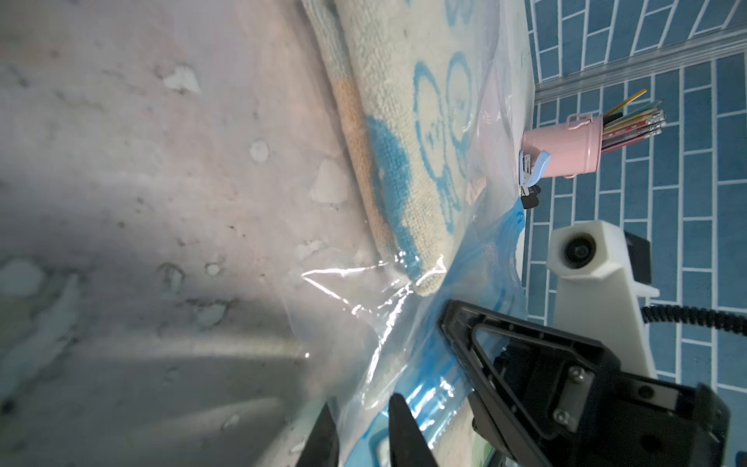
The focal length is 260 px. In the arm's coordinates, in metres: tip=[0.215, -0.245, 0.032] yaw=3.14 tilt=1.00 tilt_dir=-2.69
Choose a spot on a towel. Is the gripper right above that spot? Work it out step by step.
Towel: pixel (403, 54)
Going straight down, the gripper lands at: (325, 380)
Gap right in the image: about 0.020 m
Gap up in the image: about 0.119 m
Image right, in the arm's axes = (cos(yaw), sin(yaw)) = (cos(3.14), sin(3.14)) = (-1.000, 0.002)
Image up, in the arm's axes = (-sin(yaw), cos(yaw)) = (-0.002, -1.000)
Move = gap right * image right + gap up * image up = 0.020 * (-1.000, 0.002) + 0.119 * (-0.002, -1.000) = (-0.020, -0.119) m
New position = tip + move = (0.215, -0.245) + (-0.020, -0.119) = (0.195, -0.364) m
Distance to move = sqrt((-0.020)^2 + (-0.119)^2) = 0.121 m
Lined up (within 0.02 m)? 0.121 >= 0.02, so no
